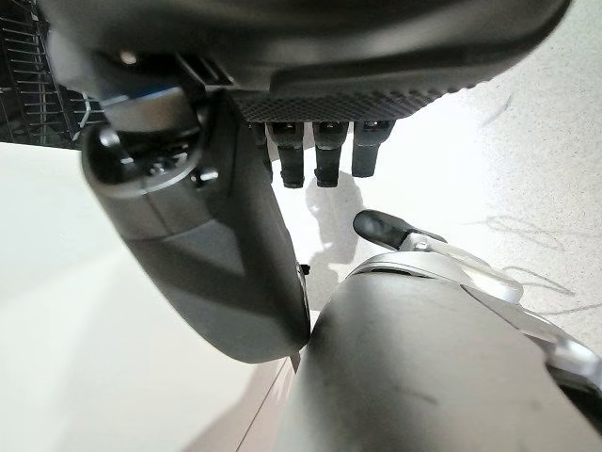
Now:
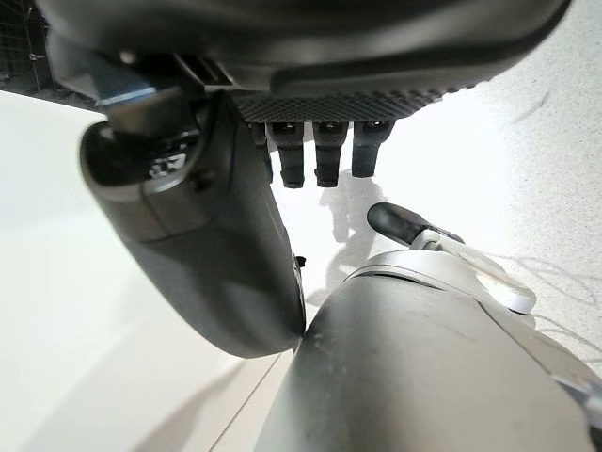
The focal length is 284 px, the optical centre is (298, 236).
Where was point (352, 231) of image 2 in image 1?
[338, 239]
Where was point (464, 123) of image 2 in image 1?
[436, 130]
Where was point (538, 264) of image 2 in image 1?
[517, 256]
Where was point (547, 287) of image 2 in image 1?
[527, 278]
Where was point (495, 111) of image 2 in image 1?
[464, 117]
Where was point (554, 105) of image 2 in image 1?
[517, 108]
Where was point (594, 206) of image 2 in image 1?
[562, 199]
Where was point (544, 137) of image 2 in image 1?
[510, 138]
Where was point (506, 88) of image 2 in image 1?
[472, 94]
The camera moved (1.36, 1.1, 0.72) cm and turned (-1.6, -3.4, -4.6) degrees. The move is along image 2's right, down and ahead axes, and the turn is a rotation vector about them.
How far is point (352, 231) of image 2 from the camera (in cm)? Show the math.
Match in image 1: (338, 239)
Lens distortion: small
With the camera's turn undone = (338, 239) rotated by (1.6, 3.4, 4.6) degrees = (355, 235)
Disparity in y = 235 - 231 = 4 px, too small to triangulate
Depth by eye ~ 67.0 cm
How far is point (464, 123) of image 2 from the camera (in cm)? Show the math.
Match in image 1: (436, 130)
Lens distortion: small
With the camera's turn undone = (436, 130) rotated by (1.6, 3.4, 4.6) degrees = (468, 130)
Disparity in y = 130 - 123 = 7 px, too small to triangulate
Depth by eye ~ 59.1 cm
